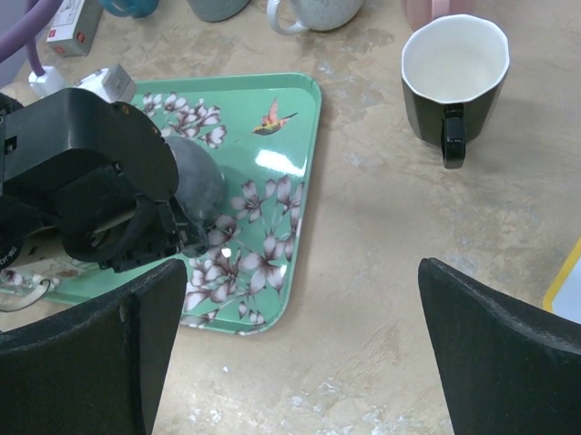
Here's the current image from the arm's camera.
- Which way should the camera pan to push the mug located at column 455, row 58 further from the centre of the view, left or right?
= left
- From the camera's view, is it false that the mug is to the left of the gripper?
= yes
